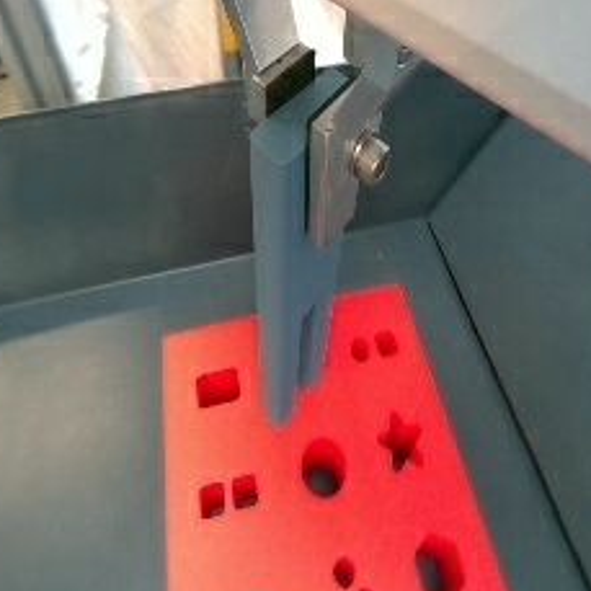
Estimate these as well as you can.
Point to a red block, then give the depth in inches. (352, 483), 12.1 inches
